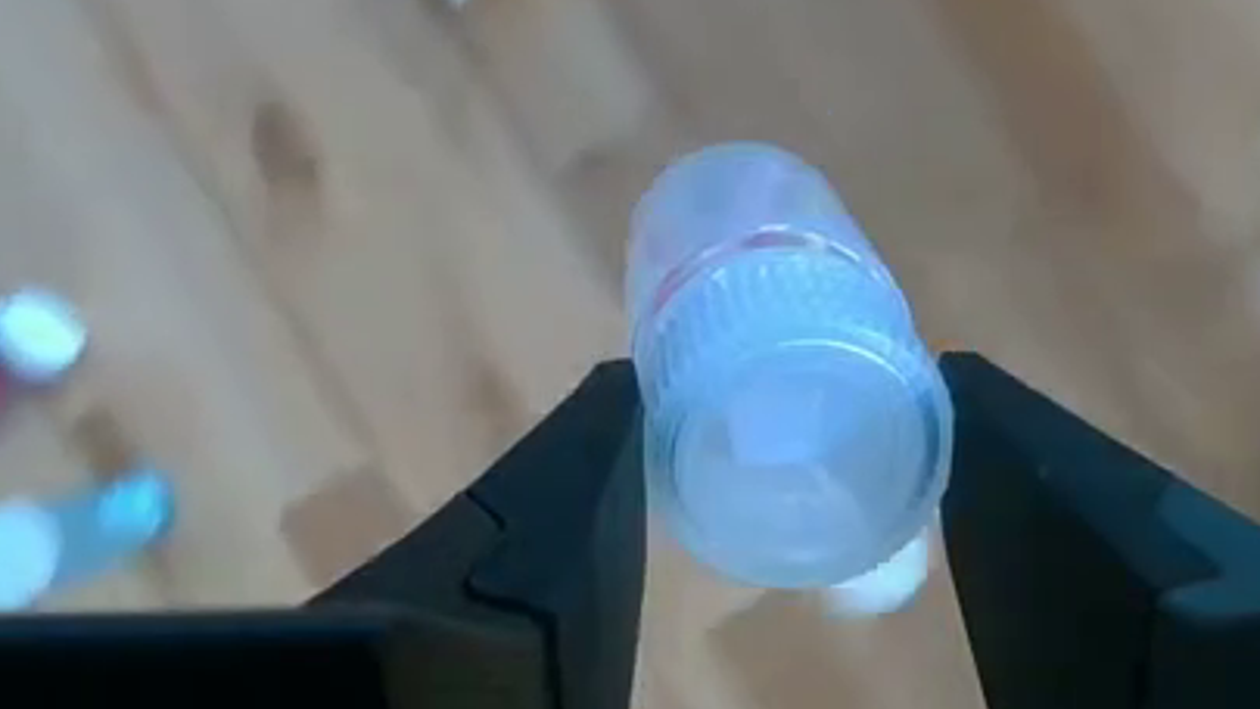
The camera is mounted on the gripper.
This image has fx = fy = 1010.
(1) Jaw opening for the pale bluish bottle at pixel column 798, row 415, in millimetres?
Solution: 27 mm, roughly.
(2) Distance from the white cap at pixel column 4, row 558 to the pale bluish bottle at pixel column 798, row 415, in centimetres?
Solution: Approximately 27.6 cm.
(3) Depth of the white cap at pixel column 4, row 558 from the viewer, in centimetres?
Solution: It's about 27.0 cm away.
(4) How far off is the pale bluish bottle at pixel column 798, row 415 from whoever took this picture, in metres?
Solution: About 0.092 m from the camera.
